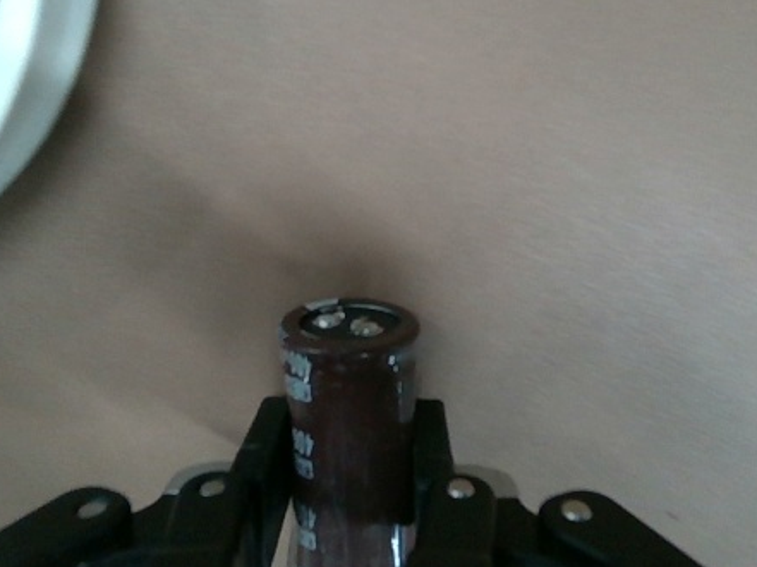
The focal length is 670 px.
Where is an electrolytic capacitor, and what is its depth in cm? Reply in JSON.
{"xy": [351, 384], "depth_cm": 12.6}
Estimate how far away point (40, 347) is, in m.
0.155
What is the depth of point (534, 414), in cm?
16.6
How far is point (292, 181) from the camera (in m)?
0.150
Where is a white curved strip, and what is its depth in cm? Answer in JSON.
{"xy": [28, 47], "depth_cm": 11.5}
